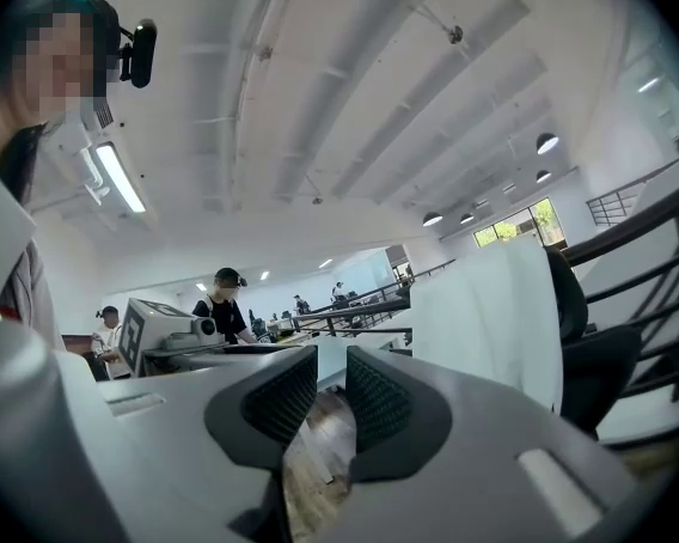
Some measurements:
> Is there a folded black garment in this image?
no
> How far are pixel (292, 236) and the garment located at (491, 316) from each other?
Around 13.6 ft.
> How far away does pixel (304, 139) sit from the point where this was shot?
Estimated at 8.2 ft.
